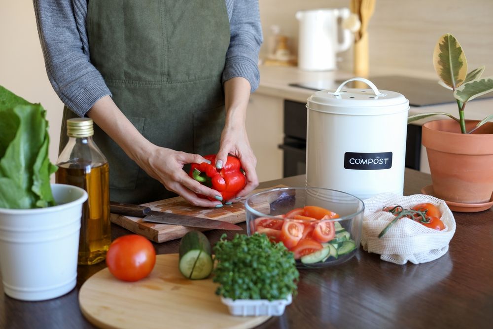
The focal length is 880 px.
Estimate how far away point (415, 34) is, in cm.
325.0
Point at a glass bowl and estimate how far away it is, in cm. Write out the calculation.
Position in the image: (309, 223)
Endpoints: (245, 207), (360, 236)
Size in pixels = √((360 - 245)² + (236 - 207)²) = 119 px
Physical size ≈ 20.0 cm
Distance = focal length · physical size / size in pixels = 880 · 20.0 / 119 = 147.9 cm
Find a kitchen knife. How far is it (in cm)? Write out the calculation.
Position in the image: (169, 217)
Endpoints: (110, 207), (242, 229)
Size in pixels = √((242 - 110)² + (229 - 207)²) = 134 px
Physical size ≈ 25.2 cm
Distance = focal length · physical size / size in pixels = 880 · 25.2 / 134 = 165.5 cm
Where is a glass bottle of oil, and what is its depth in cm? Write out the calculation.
Position in the image: (93, 182)
Endpoints: (77, 118), (98, 261)
Size in pixels = √((98 - 77)² + (261 - 118)²) = 145 px
Physical size ≈ 24.4 cm
Distance = focal length · physical size / size in pixels = 880 · 24.4 / 145 = 148.1 cm
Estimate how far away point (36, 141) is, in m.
1.35
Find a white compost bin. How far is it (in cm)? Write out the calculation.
Position in the image: (356, 140)
Endpoints: (354, 78), (360, 198)
Size in pixels = √((360 - 354)² + (198 - 78)²) = 120 px
Physical size ≈ 22.9 cm
Distance = focal length · physical size / size in pixels = 880 · 22.9 / 120 = 167.9 cm
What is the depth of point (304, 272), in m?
1.48
